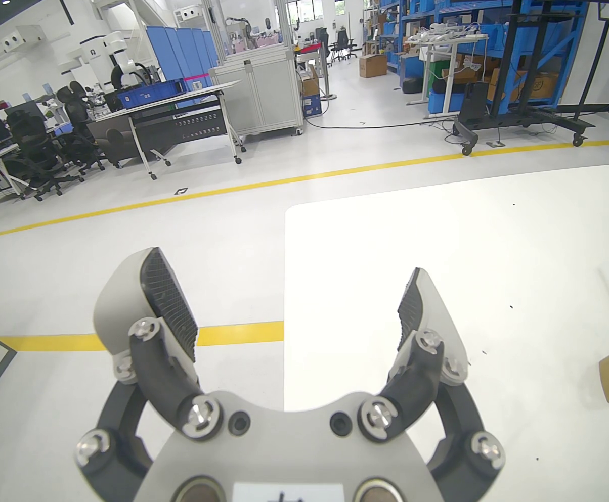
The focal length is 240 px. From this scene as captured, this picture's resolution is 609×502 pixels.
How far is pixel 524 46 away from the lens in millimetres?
1929

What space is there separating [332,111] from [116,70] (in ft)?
8.68

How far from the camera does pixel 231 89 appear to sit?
2591 millimetres

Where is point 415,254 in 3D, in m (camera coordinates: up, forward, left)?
(-0.005, 0.374, -0.169)

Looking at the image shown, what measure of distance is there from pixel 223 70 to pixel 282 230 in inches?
81.12

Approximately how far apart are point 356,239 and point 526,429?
303mm

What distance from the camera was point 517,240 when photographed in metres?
0.37

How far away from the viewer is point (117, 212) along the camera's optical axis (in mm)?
2192

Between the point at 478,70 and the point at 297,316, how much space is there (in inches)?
131.79

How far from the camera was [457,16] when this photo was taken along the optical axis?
10.530 feet

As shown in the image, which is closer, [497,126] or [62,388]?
[62,388]

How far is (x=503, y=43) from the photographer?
6.839 ft

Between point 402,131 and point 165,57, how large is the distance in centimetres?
462.5

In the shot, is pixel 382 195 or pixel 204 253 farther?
pixel 204 253

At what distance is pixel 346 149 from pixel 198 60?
4.40 metres

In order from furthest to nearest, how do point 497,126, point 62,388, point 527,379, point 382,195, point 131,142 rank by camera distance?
point 131,142 > point 497,126 > point 62,388 > point 382,195 > point 527,379

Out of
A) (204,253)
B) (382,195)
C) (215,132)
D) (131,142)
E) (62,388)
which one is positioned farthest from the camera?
(131,142)

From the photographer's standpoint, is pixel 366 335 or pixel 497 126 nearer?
pixel 366 335

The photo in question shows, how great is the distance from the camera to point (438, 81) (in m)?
2.57

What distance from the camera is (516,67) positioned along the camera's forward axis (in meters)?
2.03

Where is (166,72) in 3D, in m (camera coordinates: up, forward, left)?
(3.375, 4.329, 2.590)

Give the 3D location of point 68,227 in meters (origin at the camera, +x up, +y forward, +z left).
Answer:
(0.234, 2.145, 2.283)

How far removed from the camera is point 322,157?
2353 millimetres
